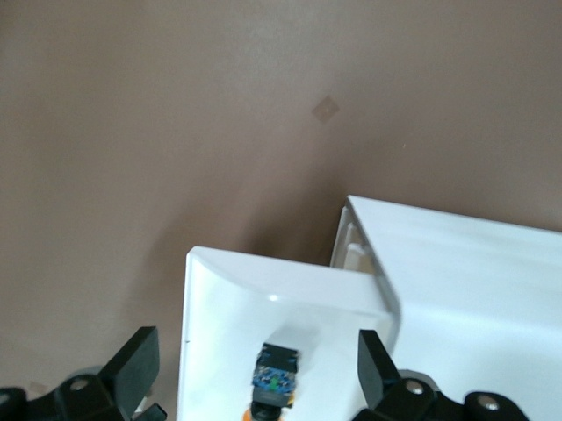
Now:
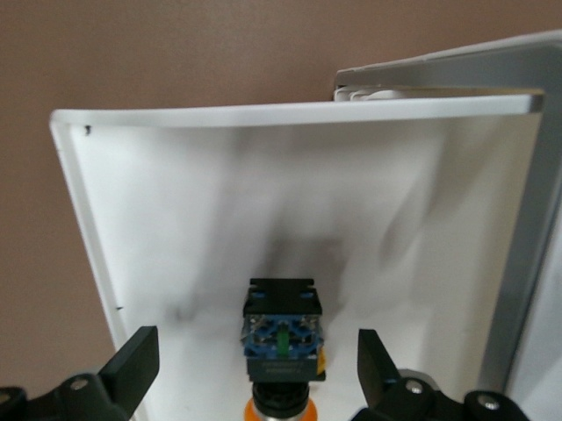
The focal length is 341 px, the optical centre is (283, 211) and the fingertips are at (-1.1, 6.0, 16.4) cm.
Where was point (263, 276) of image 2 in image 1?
[271, 343]
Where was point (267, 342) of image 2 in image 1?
[265, 381]
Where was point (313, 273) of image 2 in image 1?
[299, 346]
